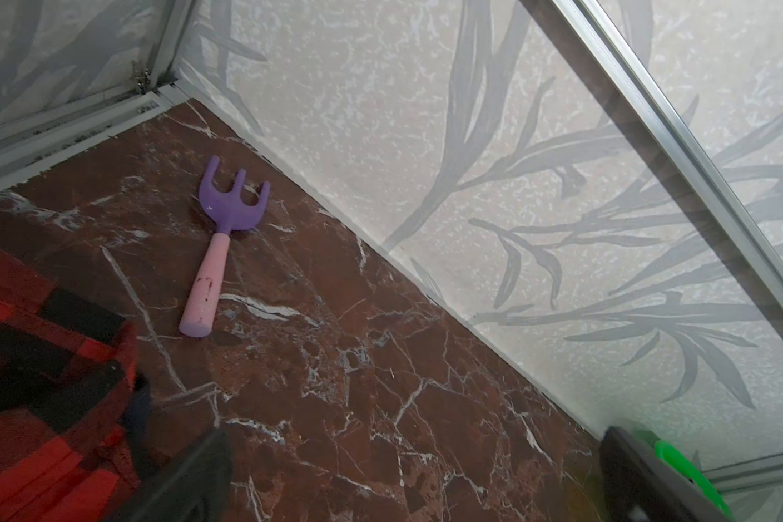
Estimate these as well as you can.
- Between the red-and-black plaid shirt at (7, 453) and the image centre, which has the larger pixel x-coordinate, the object or the centre?
a: the centre
b: the object
- a
- If you stood in front of the camera facing into its lens, which hand would be on the side of the red-and-black plaid shirt at (7, 453): left or right?
a: right
b: left
- a
